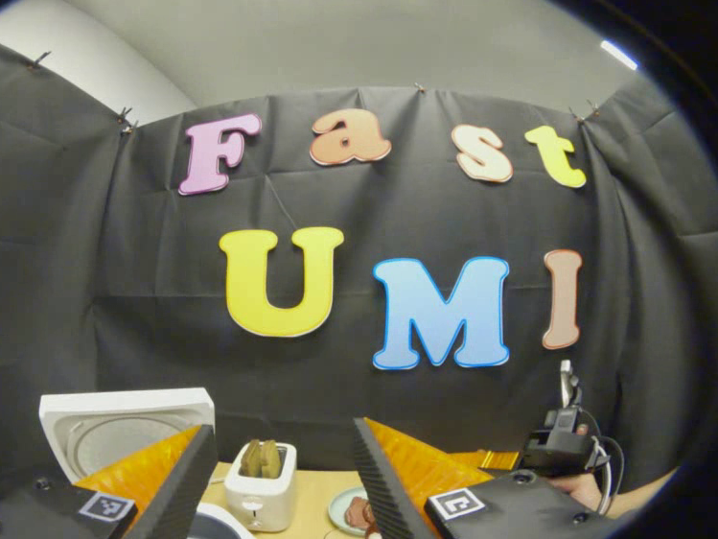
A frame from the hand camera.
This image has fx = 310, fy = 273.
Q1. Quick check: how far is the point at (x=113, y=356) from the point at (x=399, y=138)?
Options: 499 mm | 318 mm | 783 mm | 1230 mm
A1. 1230 mm

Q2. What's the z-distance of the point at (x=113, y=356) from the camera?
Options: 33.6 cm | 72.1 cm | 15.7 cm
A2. 72.1 cm

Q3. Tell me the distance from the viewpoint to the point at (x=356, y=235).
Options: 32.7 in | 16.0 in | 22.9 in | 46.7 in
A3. 32.7 in

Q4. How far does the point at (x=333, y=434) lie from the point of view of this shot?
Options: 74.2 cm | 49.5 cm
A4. 74.2 cm

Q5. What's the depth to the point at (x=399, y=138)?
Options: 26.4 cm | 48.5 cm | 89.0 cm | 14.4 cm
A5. 89.0 cm

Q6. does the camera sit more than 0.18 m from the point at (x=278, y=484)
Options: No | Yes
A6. Yes

